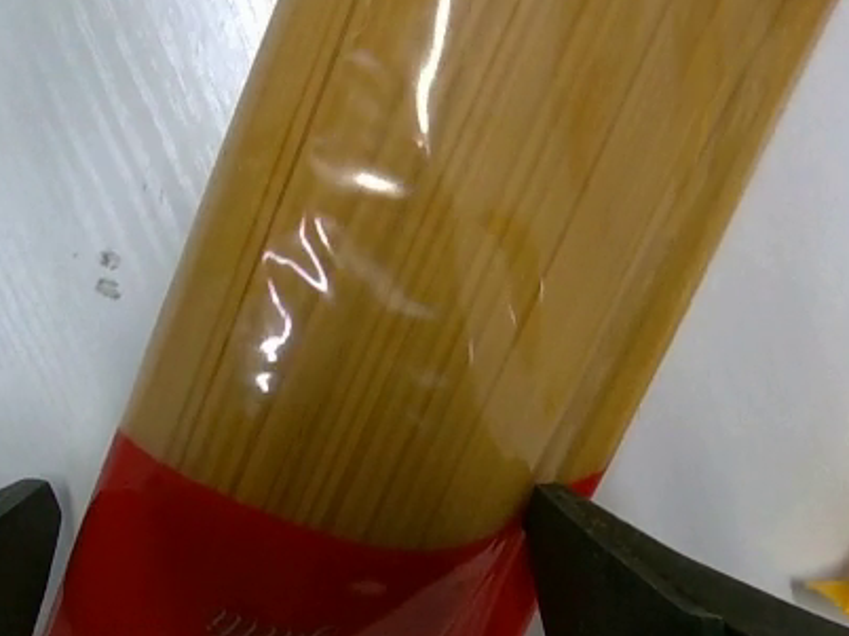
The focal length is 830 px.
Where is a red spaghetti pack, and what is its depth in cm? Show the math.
Pixel: (431, 385)
Endpoints: (172, 283), (575, 478)
Apparent span = sqrt((575 - 172)**2 + (478 - 283)**2) = 448 px
Actual span ~ 7.7 cm
Distance = focal length * actual span / apparent span = 830 * 7.7 / 448 = 14.3 cm
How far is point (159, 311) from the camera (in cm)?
15.1
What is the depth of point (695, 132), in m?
0.130
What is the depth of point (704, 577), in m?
0.098
